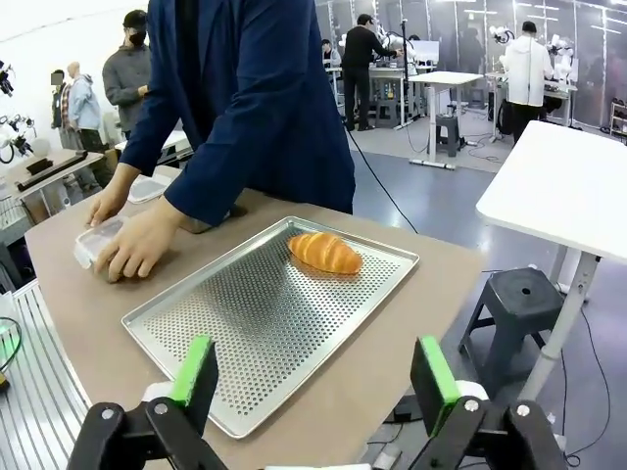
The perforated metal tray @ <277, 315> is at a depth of 50.7 cm.
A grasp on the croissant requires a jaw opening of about 6.2 cm.
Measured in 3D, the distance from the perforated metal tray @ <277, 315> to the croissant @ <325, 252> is 13.2 cm.
